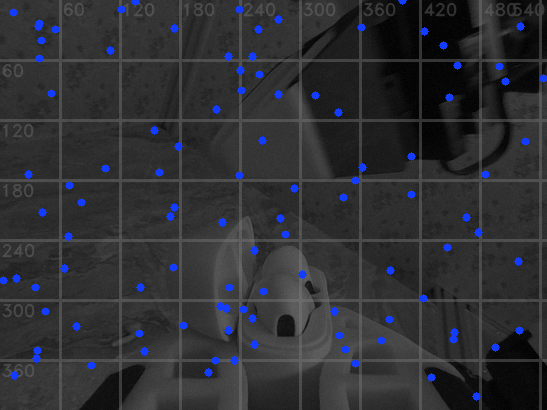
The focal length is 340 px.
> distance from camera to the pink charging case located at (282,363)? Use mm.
63 mm
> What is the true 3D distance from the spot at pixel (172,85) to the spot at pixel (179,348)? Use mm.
810 mm
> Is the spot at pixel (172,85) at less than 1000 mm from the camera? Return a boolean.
true
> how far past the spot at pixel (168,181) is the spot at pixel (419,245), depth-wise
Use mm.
102 mm
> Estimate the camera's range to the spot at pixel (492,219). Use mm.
638 mm
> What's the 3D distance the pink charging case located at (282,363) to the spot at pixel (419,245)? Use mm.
711 mm
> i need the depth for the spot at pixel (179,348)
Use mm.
69 mm
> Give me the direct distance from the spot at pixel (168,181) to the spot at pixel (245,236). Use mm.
548 mm
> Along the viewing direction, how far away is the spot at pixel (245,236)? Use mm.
92 mm
